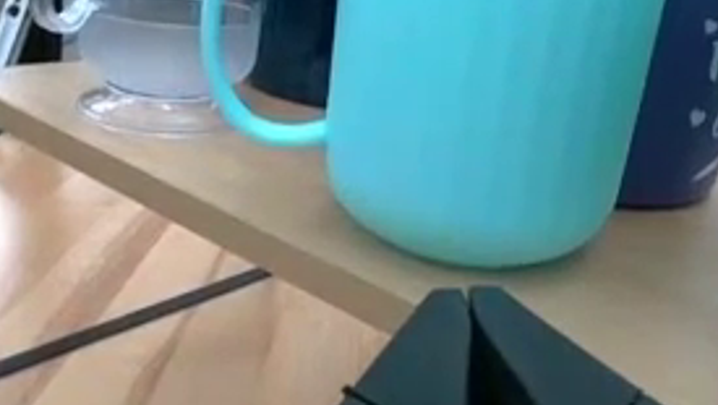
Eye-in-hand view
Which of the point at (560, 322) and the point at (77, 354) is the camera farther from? the point at (77, 354)
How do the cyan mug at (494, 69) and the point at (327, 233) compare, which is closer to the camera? the cyan mug at (494, 69)
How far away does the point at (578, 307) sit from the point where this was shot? 20.9 cm
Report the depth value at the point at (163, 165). 27.0 cm
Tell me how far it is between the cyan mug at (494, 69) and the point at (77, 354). 31.1 cm
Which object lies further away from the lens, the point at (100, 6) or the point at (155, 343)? the point at (155, 343)
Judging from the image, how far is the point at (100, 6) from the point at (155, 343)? 21.9 cm
